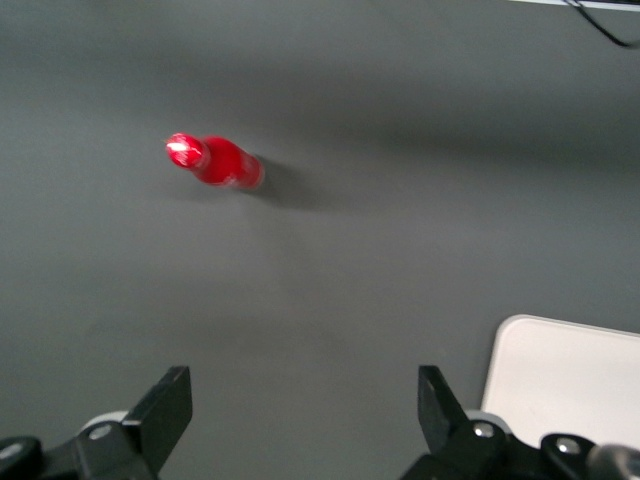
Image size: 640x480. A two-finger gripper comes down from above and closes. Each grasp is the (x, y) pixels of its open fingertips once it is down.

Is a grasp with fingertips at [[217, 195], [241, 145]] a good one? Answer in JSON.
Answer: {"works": false, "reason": "misses"}

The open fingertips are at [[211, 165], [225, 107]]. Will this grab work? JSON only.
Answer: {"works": false, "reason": "finger_hits_object"}

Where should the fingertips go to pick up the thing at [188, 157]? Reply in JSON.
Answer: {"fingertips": [[197, 186], [219, 134]]}

